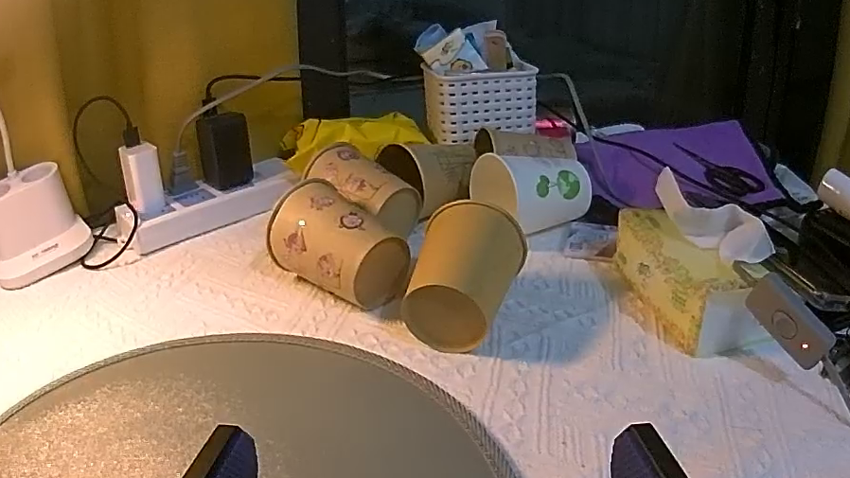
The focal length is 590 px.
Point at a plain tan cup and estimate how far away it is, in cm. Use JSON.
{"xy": [463, 272], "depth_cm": 33.2}
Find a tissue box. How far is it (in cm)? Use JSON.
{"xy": [679, 272], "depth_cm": 34.9}
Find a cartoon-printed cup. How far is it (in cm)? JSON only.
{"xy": [338, 255], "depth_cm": 36.9}
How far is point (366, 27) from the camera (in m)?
0.649
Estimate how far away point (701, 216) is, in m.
0.355
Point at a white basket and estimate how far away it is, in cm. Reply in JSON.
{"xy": [480, 101], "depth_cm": 53.6}
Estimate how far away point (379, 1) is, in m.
0.643
